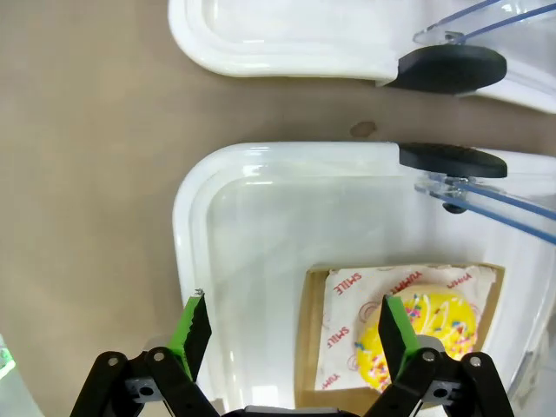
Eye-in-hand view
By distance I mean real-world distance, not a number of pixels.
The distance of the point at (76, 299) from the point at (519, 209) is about 36.0 centimeters.
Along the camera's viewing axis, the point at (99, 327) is 21.8 centimeters out.
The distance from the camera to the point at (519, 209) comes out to 19.7 centimeters.
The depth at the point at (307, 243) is 19.5 centimeters.
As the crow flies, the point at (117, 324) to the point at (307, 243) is 16.2 centimeters.
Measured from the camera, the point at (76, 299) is 21.1 centimeters away.
